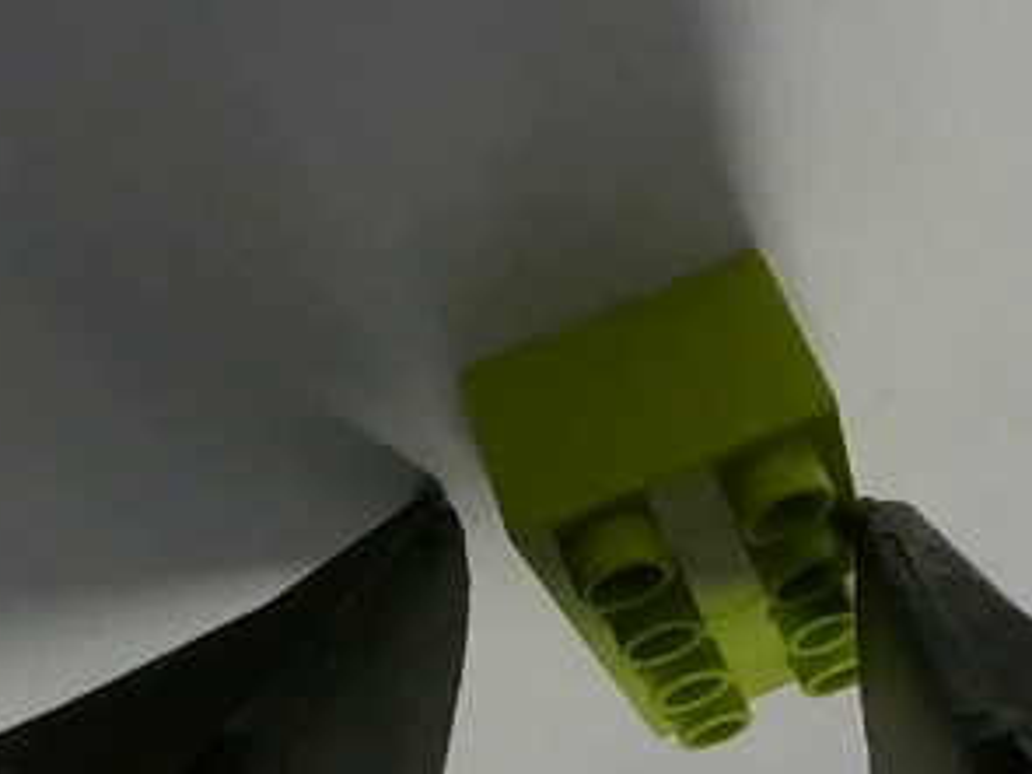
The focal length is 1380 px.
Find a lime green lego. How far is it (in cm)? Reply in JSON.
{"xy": [662, 439], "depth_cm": 12.5}
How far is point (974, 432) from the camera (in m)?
0.176
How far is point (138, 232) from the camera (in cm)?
10.0
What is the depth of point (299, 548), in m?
0.142
